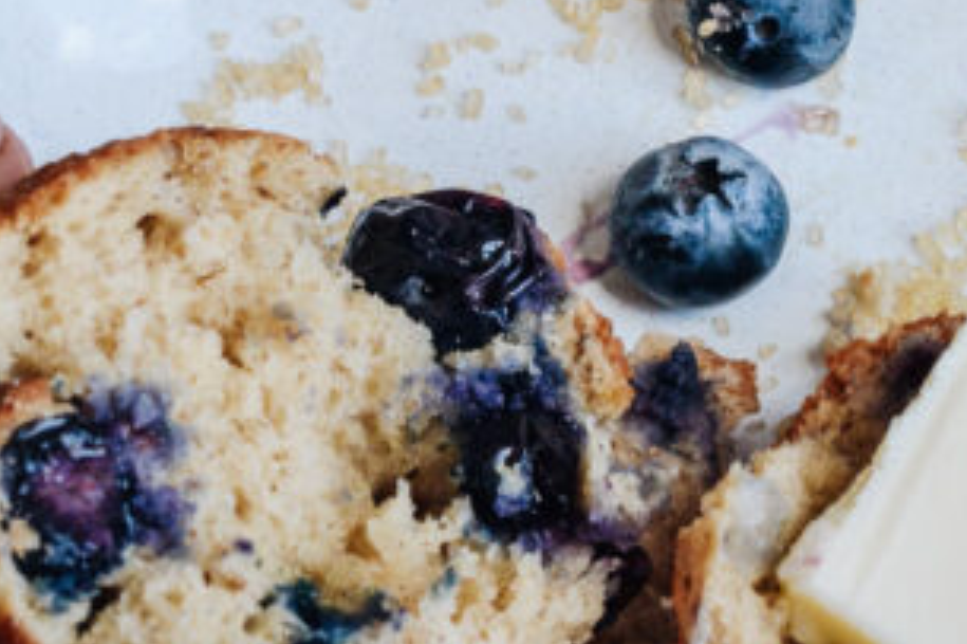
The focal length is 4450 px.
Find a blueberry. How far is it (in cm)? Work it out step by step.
Location: (93, 490)
Edge pixels: (42, 598), (147, 388)
Size in pixels = √((147 − 42)² + (598 − 388)²) = 235 px
Physical size ≈ 1.9 cm
Distance from the camera = focal length × physical size / size in pixels = 4450 × 1.9 / 235 = 36.0 cm
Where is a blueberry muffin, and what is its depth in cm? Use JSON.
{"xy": [277, 439], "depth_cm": 37.0}
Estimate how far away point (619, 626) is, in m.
0.373
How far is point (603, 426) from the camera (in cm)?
37.5
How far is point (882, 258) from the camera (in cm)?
40.0
